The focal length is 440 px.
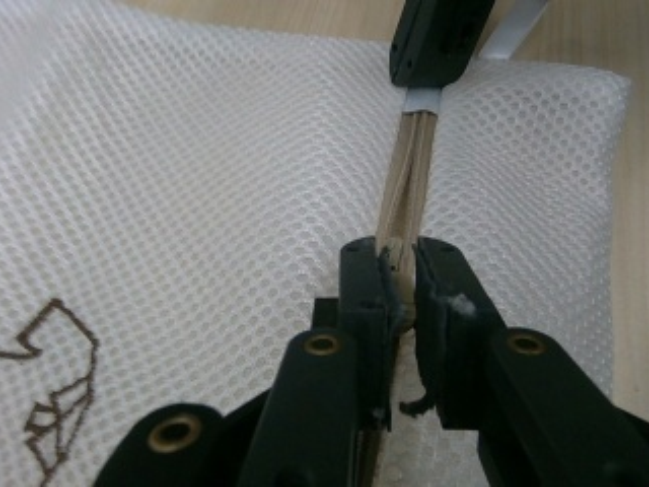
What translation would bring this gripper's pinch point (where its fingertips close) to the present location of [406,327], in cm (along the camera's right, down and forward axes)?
(-0.1, 1.1, -1.6)

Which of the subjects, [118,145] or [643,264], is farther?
[118,145]

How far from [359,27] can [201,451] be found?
180 millimetres

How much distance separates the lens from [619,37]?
0.173 metres

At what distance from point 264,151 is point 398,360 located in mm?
92

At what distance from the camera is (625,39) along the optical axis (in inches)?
6.79

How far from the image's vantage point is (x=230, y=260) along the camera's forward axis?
0.472ft

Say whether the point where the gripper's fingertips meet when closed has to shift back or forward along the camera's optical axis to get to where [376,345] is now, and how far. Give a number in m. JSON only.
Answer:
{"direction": "back", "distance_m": 0.037}

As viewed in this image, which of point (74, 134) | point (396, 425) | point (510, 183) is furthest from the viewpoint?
point (74, 134)

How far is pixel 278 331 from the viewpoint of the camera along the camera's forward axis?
0.384 ft

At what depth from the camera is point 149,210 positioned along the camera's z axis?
0.498 feet

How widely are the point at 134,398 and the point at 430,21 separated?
13.8 centimetres

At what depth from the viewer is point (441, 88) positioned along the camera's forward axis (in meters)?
0.158

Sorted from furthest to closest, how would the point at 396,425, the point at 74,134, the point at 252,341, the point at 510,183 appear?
the point at 74,134
the point at 510,183
the point at 252,341
the point at 396,425

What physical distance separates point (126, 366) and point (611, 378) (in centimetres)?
14.2

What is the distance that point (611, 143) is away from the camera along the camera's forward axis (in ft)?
0.466

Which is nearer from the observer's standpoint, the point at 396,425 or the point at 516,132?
the point at 396,425

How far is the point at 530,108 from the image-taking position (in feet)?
0.481

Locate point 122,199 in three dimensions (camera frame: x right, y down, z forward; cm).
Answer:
(-6.7, -1.5, 15.4)

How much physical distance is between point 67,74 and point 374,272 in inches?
5.82

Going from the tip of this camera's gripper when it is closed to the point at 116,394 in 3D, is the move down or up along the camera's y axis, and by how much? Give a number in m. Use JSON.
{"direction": "down", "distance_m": 0.034}

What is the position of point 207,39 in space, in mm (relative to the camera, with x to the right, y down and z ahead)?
(-46, -81, 178)

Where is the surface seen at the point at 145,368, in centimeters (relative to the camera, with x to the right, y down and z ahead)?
(-5.1, 3.5, 12.9)

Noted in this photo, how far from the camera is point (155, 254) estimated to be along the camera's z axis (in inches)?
5.76

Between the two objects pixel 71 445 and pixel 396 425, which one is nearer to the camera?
pixel 396 425

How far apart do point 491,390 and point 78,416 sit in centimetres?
11.3

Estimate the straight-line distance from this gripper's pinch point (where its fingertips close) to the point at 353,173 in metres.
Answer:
0.049
